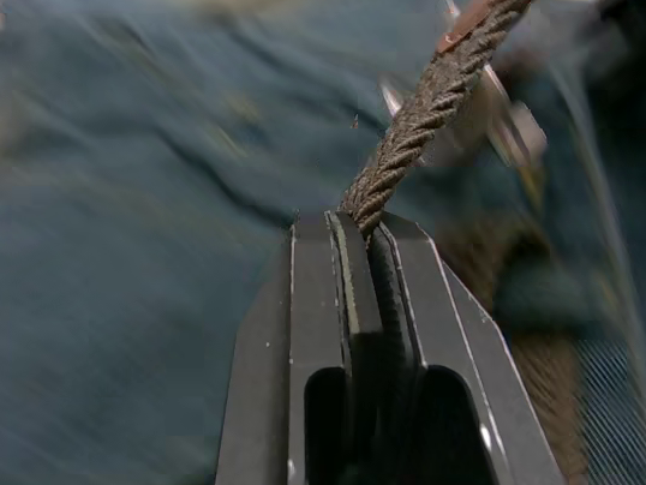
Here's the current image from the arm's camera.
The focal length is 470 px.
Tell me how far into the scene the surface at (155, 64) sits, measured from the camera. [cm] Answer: roughly 26.5cm
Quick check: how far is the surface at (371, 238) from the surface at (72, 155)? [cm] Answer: roughly 19.3cm
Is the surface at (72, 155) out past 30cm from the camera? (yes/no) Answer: no
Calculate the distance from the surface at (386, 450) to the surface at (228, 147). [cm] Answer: roughly 17.5cm
